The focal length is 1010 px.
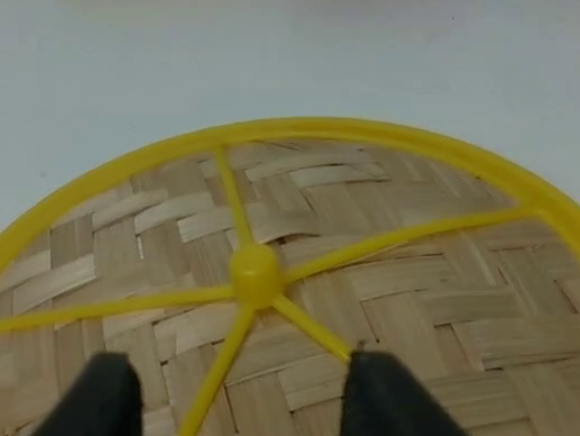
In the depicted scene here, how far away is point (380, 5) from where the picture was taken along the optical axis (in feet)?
1.504

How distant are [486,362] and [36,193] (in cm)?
18.3

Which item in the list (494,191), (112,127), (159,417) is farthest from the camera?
(112,127)

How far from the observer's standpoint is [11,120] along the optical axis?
414 mm

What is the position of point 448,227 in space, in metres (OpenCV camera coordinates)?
(0.049, 0.003, 0.318)

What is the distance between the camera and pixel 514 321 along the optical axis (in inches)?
11.41

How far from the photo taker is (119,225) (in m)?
0.338

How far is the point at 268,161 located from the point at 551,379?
0.419ft

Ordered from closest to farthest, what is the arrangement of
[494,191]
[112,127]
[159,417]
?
1. [159,417]
2. [494,191]
3. [112,127]

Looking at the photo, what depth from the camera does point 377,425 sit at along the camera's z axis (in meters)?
0.099

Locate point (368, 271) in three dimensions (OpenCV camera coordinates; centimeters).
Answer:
(2.3, 1.6, 30.3)

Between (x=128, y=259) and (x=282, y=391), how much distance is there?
7.6cm

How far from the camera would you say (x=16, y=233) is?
34.9 cm

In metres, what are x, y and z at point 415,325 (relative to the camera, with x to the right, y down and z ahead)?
(0.035, 0.030, 0.288)

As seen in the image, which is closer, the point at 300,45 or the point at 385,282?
the point at 385,282

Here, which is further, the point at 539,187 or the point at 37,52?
the point at 37,52

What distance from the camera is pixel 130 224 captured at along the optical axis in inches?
13.28

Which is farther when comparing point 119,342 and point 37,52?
point 37,52

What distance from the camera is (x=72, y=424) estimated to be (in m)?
0.095

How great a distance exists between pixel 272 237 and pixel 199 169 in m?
0.055

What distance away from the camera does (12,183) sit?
0.381m

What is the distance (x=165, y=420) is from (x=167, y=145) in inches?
5.36

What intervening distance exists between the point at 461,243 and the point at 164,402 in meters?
0.104
